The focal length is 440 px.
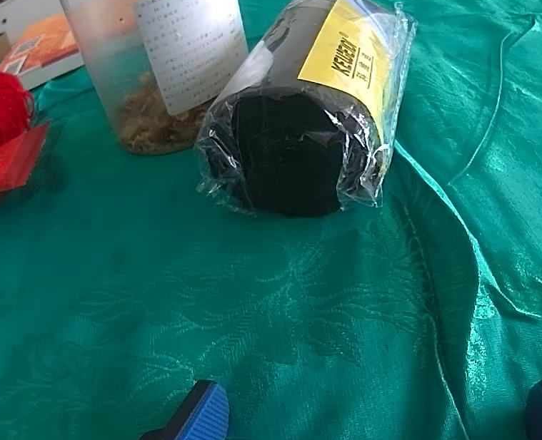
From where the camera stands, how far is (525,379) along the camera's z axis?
0.099m

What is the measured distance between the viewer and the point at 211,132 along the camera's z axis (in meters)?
0.139

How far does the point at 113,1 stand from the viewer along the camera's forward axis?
0.159 metres

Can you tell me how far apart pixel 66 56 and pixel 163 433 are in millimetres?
337

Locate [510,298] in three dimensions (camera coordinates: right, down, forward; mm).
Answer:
(72, 23, 118)

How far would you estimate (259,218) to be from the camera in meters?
0.165

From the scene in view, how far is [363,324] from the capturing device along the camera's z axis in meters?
0.124

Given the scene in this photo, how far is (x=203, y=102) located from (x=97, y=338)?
112 millimetres

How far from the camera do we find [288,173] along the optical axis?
0.141m

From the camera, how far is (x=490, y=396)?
0.324 ft

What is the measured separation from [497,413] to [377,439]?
3.3 centimetres

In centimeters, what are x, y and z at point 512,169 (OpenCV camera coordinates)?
(9.6, -2.3, 15.8)

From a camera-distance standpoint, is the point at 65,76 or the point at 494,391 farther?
the point at 65,76

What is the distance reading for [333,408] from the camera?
0.108 metres

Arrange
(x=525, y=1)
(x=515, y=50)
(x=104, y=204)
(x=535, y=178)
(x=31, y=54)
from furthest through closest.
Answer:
(x=31, y=54), (x=525, y=1), (x=515, y=50), (x=104, y=204), (x=535, y=178)

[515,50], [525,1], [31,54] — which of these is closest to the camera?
[515,50]

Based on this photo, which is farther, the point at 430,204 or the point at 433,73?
the point at 433,73

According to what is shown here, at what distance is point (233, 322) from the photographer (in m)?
0.135

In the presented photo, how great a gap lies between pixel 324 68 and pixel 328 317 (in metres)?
0.078

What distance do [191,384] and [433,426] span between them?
69mm

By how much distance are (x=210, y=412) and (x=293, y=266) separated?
0.196ft

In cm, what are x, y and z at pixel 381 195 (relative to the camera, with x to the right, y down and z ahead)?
(4.1, -0.9, 16.1)

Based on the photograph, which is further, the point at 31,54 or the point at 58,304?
the point at 31,54
